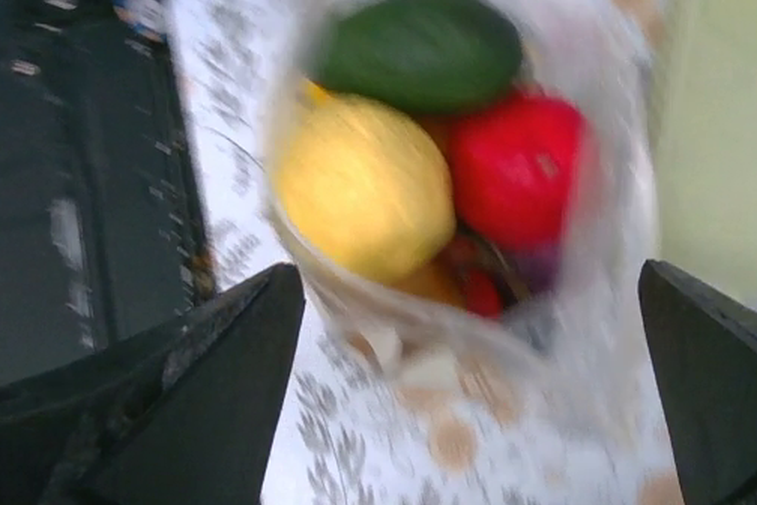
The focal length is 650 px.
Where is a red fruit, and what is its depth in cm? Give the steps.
Location: (517, 145)
Edge pixels: (485, 237), (536, 94)
Apparent size = sqrt((536 - 485)^2 + (237 - 94)^2) = 152 px
Real size ≈ 6.5 cm
Depth = focal length * real size / apparent size = 650 * 6.5 / 152 = 27.8 cm
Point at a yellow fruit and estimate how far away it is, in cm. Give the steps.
Location: (358, 170)
Edge pixels: (293, 129), (442, 245)
Apparent size = sqrt((442 - 293)^2 + (245 - 129)^2) = 189 px
Real size ≈ 7.6 cm
Depth = focal length * real size / apparent size = 650 * 7.6 / 189 = 26.1 cm
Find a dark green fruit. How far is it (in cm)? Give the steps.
Location: (421, 51)
Edge pixels: (320, 52), (521, 52)
Apparent size = 521 - 320 = 201 px
Real size ≈ 8.4 cm
Depth = focal length * real size / apparent size = 650 * 8.4 / 201 = 27.2 cm
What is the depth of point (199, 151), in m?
0.428
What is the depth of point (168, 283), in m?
0.401
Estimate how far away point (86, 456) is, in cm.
6.8
